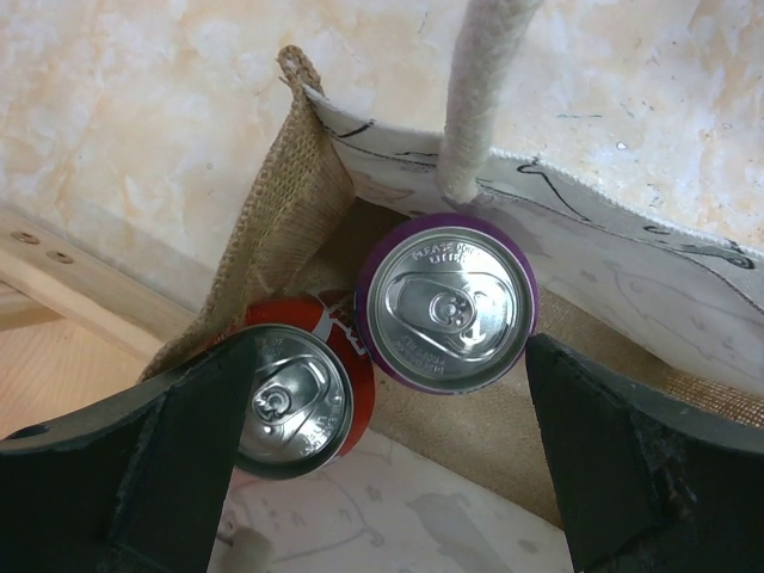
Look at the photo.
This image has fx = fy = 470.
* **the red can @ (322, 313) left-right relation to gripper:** left
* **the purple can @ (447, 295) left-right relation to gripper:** right
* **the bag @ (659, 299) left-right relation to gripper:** right
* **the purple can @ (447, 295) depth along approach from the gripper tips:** 1.4 centimetres
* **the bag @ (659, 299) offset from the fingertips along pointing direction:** 3.0 centimetres
